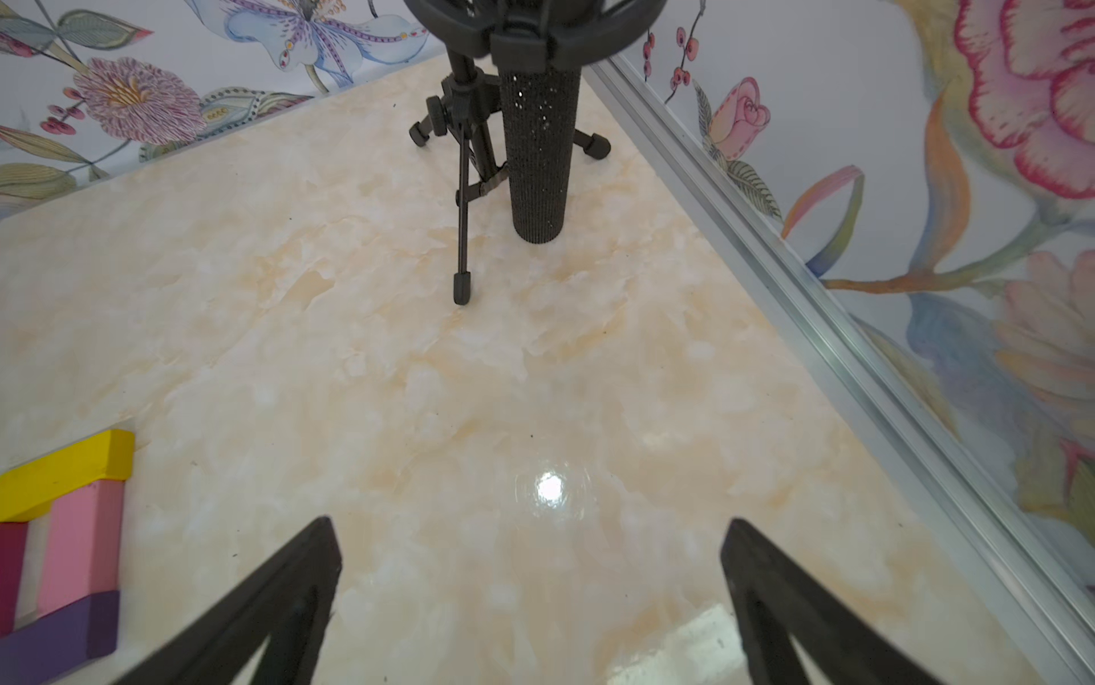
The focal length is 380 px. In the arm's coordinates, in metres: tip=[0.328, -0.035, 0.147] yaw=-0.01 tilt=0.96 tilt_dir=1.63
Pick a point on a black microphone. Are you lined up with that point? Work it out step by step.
Black microphone: at (536, 149)
Going straight down, the gripper lands at: (563, 552)
Gap right in the picture: about -0.005 m
Gap up in the picture: about 0.182 m
Picture right, in the arm's axes = (cos(yaw), sin(yaw)) = (cos(-0.01), sin(-0.01)) = (1.000, -0.010)
Picture up, in the arm's axes = (-sin(yaw), cos(yaw)) = (0.010, 1.000)
Move = gap right * picture right + gap up * picture up = -0.005 * (1.000, -0.010) + 0.182 * (0.010, 1.000) = (-0.003, 0.182) m
New position = tip + move = (0.328, -0.035) + (-0.003, 0.182) = (0.325, 0.147) m
Length of the move = sqrt((-0.003)^2 + 0.182^2) = 0.182 m
Lined up (within 0.02 m)? 0.182 >= 0.02, so no
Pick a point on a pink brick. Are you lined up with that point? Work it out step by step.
Pink brick: at (83, 546)
Going straight down, the gripper lands at: (563, 552)
Gap right in the picture: about -0.278 m
Gap up in the picture: about 0.001 m
Picture right, in the arm's axes = (cos(yaw), sin(yaw)) = (cos(-0.01), sin(-0.01)) = (1.000, -0.010)
Picture up, in the arm's axes = (-sin(yaw), cos(yaw)) = (0.010, 1.000)
Move = gap right * picture right + gap up * picture up = -0.278 * (1.000, -0.010) + 0.001 * (0.010, 1.000) = (-0.278, 0.004) m
New position = tip + move = (0.328, -0.035) + (-0.278, 0.004) = (0.050, -0.031) m
Length of the move = sqrt((-0.278)^2 + 0.004^2) = 0.278 m
Lined up (within 0.02 m)? 0.278 >= 0.02, so no
